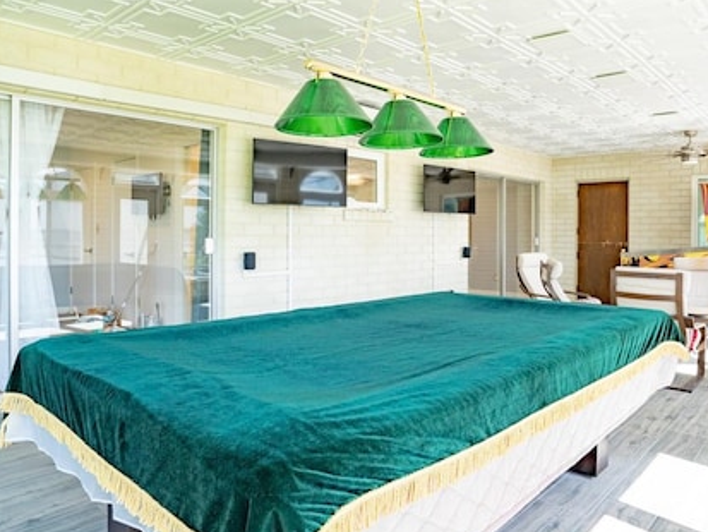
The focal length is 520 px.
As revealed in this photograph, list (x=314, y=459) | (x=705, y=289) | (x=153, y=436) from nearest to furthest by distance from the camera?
(x=314, y=459) → (x=153, y=436) → (x=705, y=289)

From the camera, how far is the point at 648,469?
9.96 ft

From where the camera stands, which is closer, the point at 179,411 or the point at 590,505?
the point at 179,411

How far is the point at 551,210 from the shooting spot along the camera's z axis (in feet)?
30.6

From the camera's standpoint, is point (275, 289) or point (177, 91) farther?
point (275, 289)

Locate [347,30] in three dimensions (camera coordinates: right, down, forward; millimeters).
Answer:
(-45, -1629, 3500)

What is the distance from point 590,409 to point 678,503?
91 cm

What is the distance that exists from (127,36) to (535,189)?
24.3 feet

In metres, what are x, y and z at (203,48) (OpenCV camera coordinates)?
(-1.15, -1.67, 3.93)

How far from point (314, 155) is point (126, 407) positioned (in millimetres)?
3841

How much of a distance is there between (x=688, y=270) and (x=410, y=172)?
3.51 metres

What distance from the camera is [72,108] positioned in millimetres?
3972

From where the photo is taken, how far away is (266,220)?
196 inches

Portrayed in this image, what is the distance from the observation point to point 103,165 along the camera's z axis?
15.0ft

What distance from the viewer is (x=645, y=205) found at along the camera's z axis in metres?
8.36

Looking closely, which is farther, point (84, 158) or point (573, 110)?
point (573, 110)

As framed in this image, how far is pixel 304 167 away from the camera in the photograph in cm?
501

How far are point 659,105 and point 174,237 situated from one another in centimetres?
514

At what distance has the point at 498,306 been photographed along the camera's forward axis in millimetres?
3635

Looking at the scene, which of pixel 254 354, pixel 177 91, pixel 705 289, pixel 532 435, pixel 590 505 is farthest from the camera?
pixel 705 289

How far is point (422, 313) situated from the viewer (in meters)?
3.30

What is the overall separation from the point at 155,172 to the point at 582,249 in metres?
7.26

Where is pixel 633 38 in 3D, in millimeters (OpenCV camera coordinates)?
(1982, -1612, 3544)
